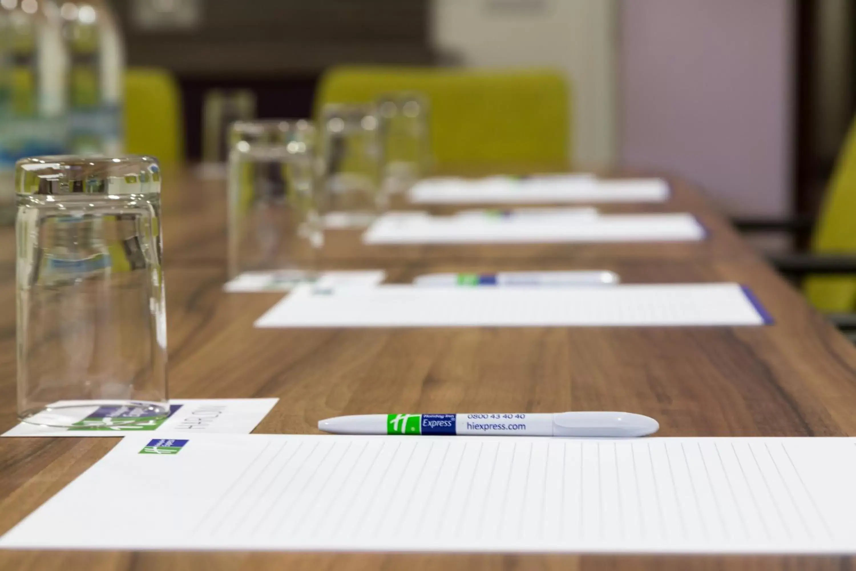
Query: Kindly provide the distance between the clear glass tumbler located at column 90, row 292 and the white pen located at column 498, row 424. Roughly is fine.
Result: 18 centimetres
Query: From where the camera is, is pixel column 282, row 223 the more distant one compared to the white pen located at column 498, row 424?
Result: yes
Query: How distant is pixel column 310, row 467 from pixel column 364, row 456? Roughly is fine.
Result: 2 centimetres
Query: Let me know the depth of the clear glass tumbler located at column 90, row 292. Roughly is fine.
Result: 73 centimetres
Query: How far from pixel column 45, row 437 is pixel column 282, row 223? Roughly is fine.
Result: 41 centimetres
